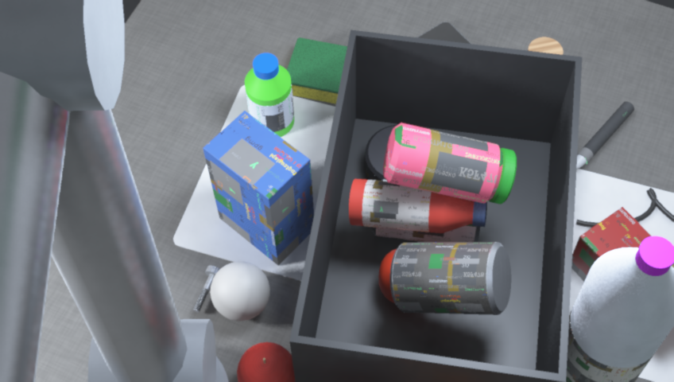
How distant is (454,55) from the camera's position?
1153 mm

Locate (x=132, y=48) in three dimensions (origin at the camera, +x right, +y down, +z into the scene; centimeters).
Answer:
(-27.4, -19.1, 136.3)

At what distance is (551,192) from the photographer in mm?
1196

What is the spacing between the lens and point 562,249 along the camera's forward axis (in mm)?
1034

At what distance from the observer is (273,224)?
1109 millimetres

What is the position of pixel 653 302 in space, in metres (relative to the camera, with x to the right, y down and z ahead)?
(0.273, 0.095, 0.877)

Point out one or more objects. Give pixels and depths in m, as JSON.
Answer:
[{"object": "box", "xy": [261, 186], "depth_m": 1.066}]

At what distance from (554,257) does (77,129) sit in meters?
0.609

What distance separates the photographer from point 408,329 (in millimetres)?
1150

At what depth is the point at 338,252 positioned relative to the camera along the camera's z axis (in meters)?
1.200

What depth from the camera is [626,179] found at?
1250 mm

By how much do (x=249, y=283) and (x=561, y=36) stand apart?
55.8cm

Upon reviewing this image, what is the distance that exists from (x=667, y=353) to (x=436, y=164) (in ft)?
1.137

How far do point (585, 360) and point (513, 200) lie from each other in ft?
0.957

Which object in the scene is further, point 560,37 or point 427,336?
point 560,37

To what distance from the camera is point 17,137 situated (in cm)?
56.1

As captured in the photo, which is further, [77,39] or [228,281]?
[228,281]

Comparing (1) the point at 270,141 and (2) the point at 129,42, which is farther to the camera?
(2) the point at 129,42
